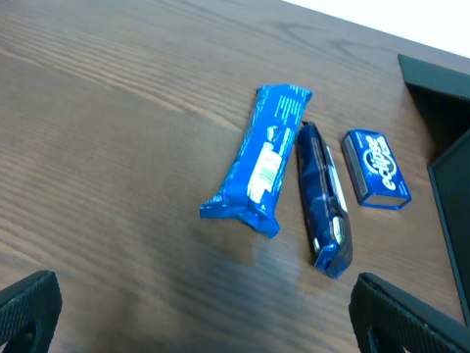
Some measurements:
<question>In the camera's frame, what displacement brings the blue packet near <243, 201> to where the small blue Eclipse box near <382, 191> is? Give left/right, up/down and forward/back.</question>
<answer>right by 123 millimeters, up by 4 millimeters, forward by 48 millimeters</answer>
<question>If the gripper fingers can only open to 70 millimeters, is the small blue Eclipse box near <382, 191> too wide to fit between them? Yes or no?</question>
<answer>no</answer>
